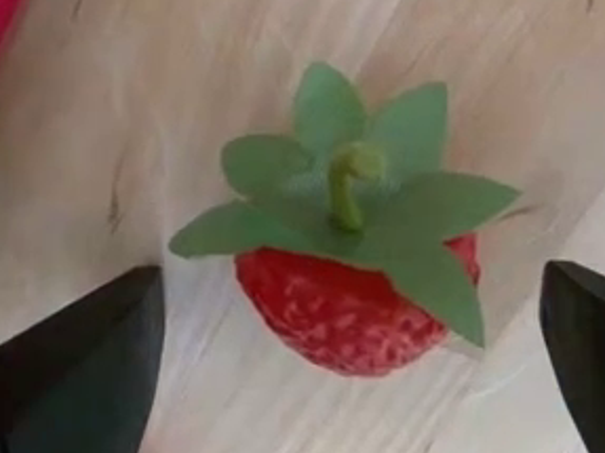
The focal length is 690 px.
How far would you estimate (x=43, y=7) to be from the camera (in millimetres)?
92

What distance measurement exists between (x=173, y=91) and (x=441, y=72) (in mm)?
40

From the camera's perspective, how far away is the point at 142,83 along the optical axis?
0.325 ft

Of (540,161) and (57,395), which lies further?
(540,161)

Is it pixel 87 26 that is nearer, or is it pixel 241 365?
pixel 87 26

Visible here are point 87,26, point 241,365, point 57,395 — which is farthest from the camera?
point 241,365

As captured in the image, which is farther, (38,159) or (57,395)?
(38,159)

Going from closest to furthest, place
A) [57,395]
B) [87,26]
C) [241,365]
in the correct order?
[57,395] < [87,26] < [241,365]

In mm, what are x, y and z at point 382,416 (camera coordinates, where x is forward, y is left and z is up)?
(127, -14, -34)

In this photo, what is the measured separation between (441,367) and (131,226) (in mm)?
60

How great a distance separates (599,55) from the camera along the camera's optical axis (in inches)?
4.12

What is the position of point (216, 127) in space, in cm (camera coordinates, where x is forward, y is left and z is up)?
(10.4, 1.3, 1.5)

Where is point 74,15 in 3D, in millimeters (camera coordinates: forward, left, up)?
(93, 32, 30)

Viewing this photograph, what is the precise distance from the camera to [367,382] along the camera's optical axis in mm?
123

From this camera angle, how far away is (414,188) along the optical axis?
90 millimetres

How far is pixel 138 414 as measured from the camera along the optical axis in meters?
0.094

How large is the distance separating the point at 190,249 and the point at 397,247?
2.7 centimetres

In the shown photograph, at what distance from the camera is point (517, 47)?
0.102 meters

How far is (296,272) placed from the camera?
0.082m

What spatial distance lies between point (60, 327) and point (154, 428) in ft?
0.156

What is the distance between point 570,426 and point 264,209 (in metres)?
0.084

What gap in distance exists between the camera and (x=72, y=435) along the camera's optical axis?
7.3 cm
